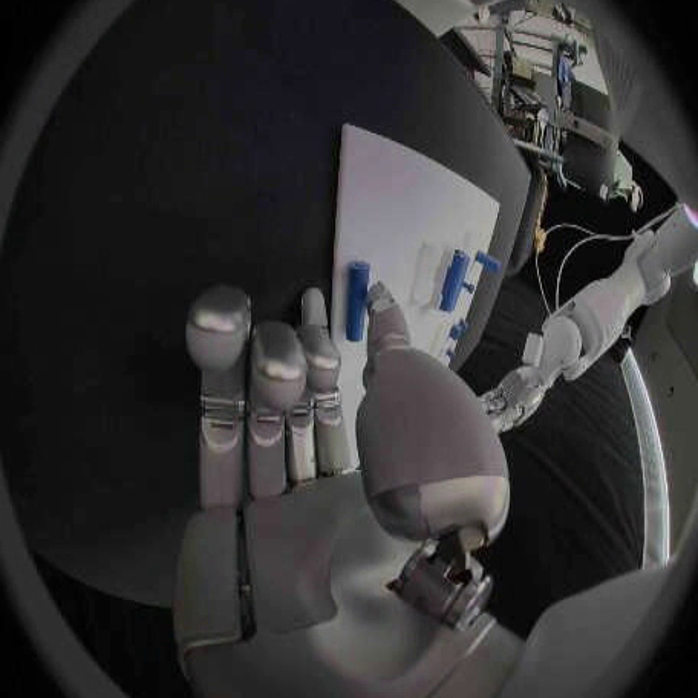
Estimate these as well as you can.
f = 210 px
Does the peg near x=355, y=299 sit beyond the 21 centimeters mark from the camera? Nope.
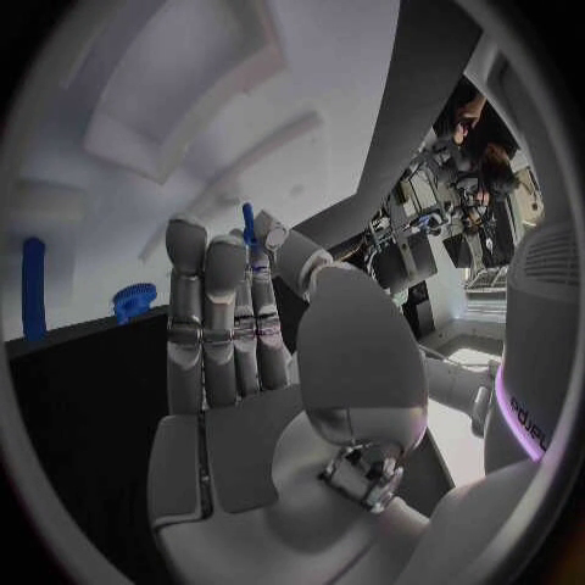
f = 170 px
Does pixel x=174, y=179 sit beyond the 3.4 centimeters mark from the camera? Yep.
